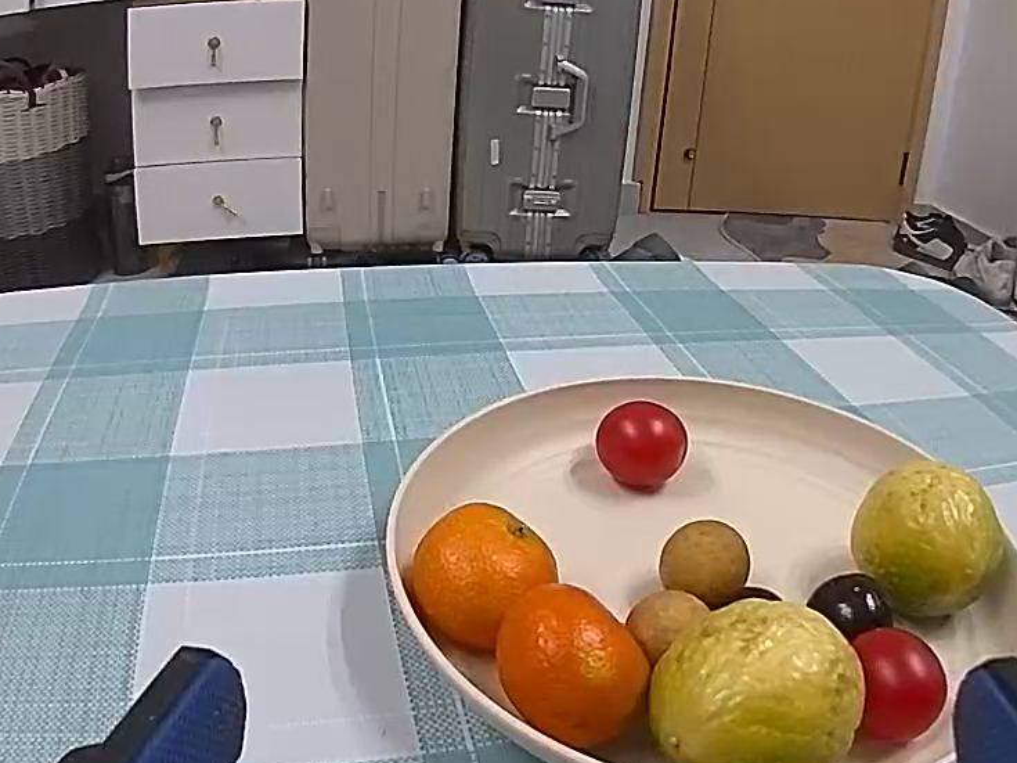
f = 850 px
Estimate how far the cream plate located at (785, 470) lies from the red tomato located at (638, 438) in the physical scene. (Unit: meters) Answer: Around 0.078 meters.
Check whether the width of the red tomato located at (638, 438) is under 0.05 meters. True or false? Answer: True
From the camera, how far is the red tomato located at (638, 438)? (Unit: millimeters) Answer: Its depth is about 336 millimeters.
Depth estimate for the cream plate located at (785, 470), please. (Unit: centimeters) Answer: Estimated at 37.2 centimeters.
